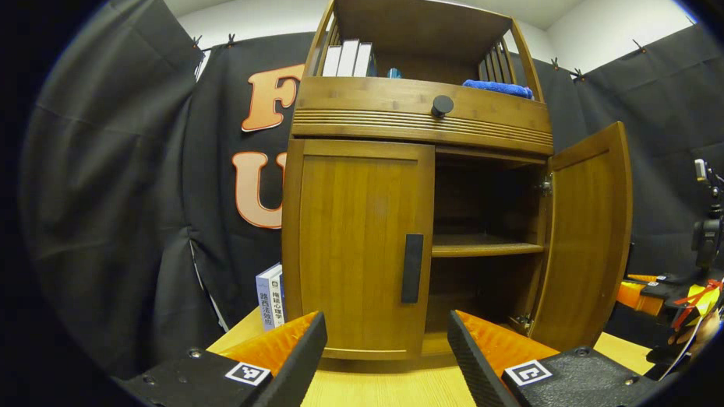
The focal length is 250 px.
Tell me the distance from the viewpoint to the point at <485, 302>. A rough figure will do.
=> 70 cm
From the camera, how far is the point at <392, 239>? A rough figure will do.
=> 43 cm
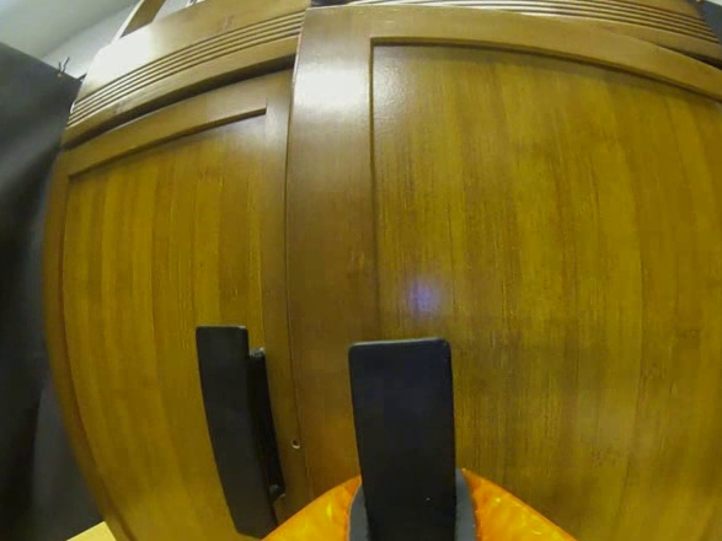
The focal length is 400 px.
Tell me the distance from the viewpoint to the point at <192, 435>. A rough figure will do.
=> 23 cm
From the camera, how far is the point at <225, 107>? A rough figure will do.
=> 24 cm
